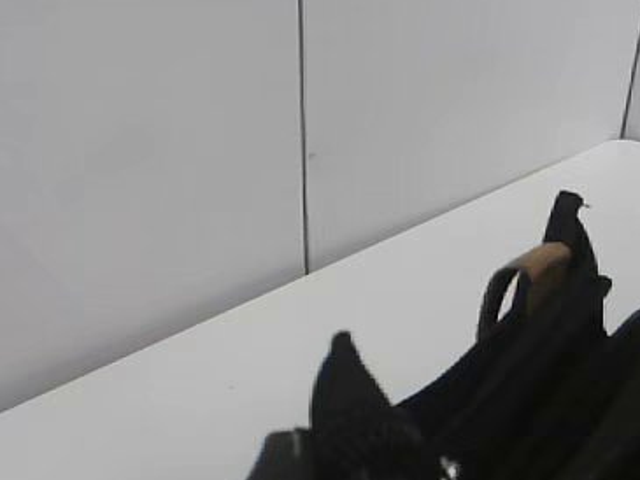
Operator: Does the spot at (351,135) appear closer to the camera than the spot at (62,144) in this picture? Reply YES or NO.
Robot: NO
Operator: Roughly how far is the spot at (351,135) from the spot at (223,407) in the actual scene?
Robot: About 24.7 cm.
Operator: Of the spot at (307,76) and the spot at (223,407), which has the smaller depth?
Robot: The spot at (223,407) is in front.
Operator: How far is the spot at (60,289) from where the picture was taken?
Robot: Looks like 54.8 cm.
